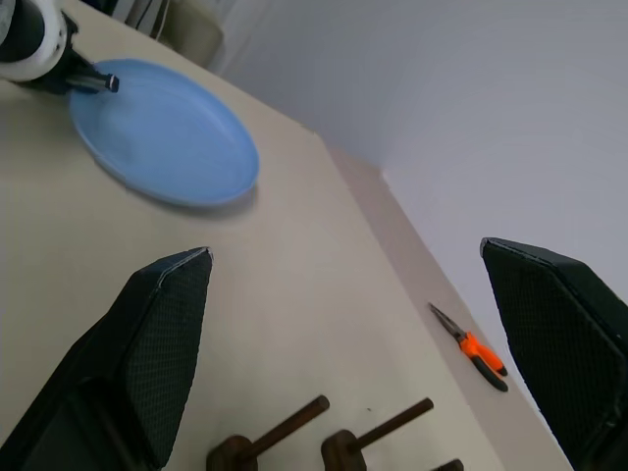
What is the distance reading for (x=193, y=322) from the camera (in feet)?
0.284

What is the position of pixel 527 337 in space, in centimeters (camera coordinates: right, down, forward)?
(4.6, 2.1, 8.1)

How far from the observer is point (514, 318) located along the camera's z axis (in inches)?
3.37

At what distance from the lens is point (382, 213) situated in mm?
728

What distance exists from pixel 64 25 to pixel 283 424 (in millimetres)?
310

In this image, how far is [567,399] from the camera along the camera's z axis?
0.226 ft

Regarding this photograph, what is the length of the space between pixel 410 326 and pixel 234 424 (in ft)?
0.990

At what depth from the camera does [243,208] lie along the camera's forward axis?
1.403 feet

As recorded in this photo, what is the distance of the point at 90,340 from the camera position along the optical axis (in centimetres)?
6.1

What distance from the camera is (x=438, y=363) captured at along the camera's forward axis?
47.1cm

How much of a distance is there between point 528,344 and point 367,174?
2.516 ft

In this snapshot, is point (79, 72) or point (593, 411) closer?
point (593, 411)

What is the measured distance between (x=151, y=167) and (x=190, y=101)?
166 millimetres

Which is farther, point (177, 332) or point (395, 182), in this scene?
point (395, 182)

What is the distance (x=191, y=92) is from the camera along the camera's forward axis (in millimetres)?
483

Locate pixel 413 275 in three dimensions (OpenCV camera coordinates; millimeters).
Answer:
(166, 63, 616)

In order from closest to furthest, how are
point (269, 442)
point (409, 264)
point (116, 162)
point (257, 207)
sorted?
point (269, 442), point (116, 162), point (257, 207), point (409, 264)

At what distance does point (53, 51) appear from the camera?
0.275 metres

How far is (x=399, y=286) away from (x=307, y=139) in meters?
0.343

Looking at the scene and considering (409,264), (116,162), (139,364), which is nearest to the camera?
(139,364)

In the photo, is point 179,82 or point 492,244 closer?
point 492,244

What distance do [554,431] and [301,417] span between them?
137 millimetres

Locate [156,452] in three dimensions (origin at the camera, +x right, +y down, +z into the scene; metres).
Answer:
(-0.026, 0.038, 0.066)
